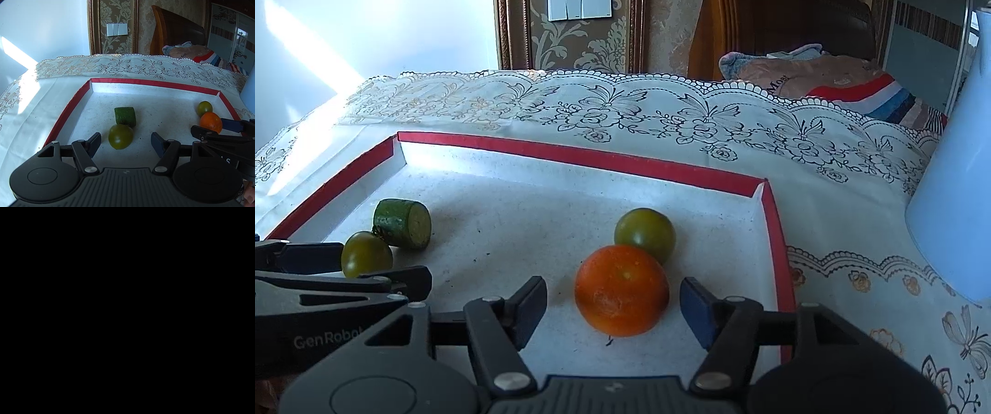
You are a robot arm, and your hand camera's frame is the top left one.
camera proximity the tablecloth @ (127, 67) vs the surface at (182, 162): the surface at (182, 162)
the surface at (136, 161) vs the surface at (114, 89) nearer camera: the surface at (136, 161)
the green tomato @ (121, 136)/the surface at (172, 60) closer to camera: the green tomato @ (121, 136)
straight-line distance the green tomato @ (121, 136) to the tablecloth @ (127, 67): 287 millimeters
